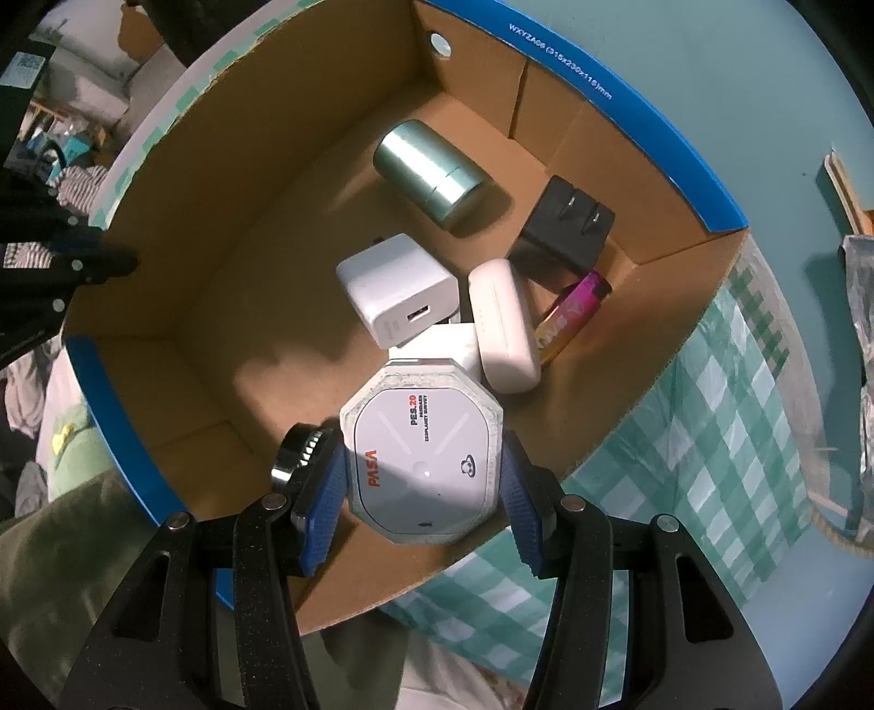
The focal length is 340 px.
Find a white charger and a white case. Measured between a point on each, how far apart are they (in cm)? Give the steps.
White charger: at (396, 290), depth ≈ 16.0 cm
White case: at (503, 328), depth ≈ 16.3 cm
Difference across the image ≈ 5.5 cm
Depth difference = 16.3 - 16.0 = 0.3 cm
Total distance = sqrt(difference across the image^2 + depth difference^2) = sqrt(5.5^2 + 0.3^2) = 5.5 cm
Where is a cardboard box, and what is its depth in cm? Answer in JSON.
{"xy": [181, 230], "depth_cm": 16.4}
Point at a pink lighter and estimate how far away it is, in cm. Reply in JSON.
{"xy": [574, 312], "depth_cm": 19.0}
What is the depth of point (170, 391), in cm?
19.1
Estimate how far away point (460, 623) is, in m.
0.22
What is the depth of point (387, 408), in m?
0.11
